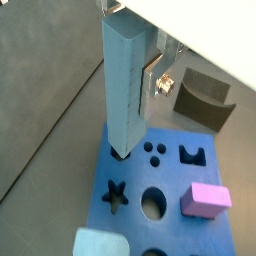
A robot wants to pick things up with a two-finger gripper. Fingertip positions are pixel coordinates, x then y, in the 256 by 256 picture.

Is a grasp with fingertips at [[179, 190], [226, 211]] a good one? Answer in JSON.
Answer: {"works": true}

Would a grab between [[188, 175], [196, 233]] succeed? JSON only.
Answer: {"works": true}

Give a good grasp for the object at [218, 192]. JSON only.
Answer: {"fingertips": [[177, 188], [228, 219]]}

